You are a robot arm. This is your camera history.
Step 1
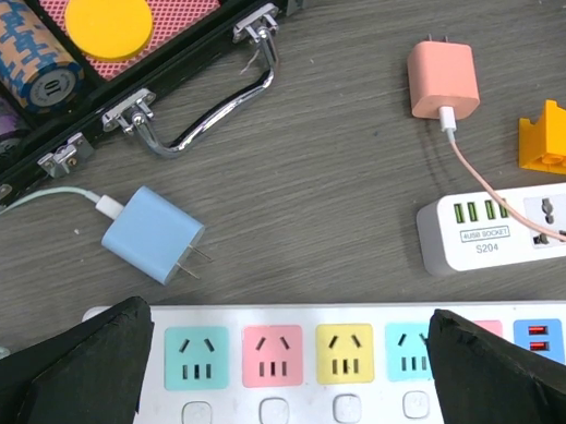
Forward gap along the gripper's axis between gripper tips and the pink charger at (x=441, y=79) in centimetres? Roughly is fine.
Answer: 21
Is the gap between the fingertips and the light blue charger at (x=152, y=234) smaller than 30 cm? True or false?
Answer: true
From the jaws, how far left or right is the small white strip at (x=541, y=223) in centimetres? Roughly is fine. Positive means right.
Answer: 16
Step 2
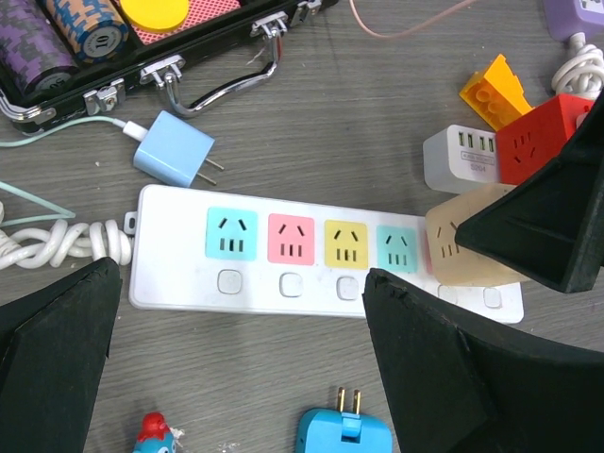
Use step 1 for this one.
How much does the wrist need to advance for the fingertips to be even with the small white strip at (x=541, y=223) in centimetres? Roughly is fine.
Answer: 13
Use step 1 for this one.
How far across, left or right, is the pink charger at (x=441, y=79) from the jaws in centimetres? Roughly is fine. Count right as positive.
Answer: 10
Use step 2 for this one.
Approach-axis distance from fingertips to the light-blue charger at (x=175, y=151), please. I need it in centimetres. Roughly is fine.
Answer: 13
